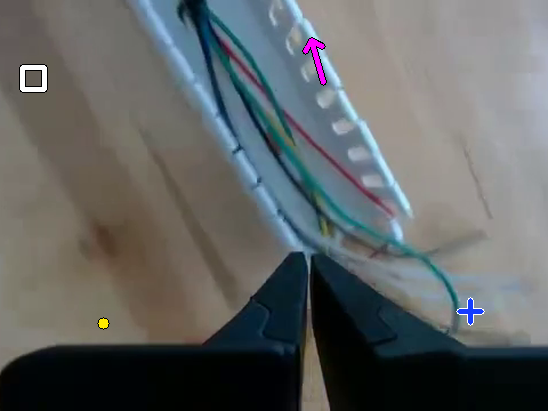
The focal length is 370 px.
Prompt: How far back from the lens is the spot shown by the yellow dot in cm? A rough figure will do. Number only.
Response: 17

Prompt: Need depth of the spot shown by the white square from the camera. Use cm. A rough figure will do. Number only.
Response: 16

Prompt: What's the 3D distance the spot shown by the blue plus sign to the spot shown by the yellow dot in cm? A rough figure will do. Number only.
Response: 19

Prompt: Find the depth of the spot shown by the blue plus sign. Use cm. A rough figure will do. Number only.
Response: 20

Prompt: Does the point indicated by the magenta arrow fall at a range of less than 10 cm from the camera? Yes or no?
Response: no

